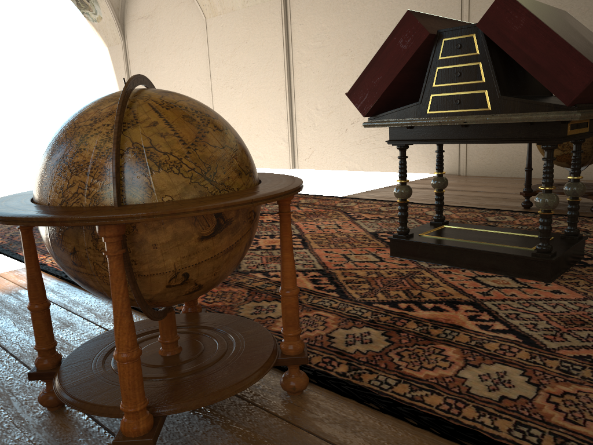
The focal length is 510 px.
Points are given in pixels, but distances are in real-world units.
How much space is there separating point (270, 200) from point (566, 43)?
7.69ft

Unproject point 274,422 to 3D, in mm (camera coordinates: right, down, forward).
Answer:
(-91, 794, 2154)

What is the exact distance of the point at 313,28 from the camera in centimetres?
1214

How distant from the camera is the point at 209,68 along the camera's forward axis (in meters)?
14.9

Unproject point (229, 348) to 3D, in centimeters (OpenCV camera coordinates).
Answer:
(-30, 53, 234)

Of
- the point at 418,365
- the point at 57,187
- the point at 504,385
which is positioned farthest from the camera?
the point at 418,365

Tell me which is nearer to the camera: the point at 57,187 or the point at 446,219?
the point at 57,187

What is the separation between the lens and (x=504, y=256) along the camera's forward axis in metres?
3.78

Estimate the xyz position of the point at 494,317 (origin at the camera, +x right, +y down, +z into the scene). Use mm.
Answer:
(1178, 505, 3049)

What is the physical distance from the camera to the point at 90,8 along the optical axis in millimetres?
17735

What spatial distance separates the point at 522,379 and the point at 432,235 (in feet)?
7.17

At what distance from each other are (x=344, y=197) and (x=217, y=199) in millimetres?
6303

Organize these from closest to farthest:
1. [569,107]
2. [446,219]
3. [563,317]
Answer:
[563,317], [569,107], [446,219]

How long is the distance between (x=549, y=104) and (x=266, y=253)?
2.64 m

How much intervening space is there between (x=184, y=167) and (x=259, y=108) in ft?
40.7

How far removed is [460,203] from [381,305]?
4215 mm

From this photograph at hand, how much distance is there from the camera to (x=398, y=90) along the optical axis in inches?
162

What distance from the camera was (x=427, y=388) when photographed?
2305mm

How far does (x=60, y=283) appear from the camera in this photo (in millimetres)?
4299

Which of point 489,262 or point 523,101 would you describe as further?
point 489,262

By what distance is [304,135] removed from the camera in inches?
510

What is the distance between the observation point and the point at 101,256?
5.89 ft

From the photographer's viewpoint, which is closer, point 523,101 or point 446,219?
point 523,101
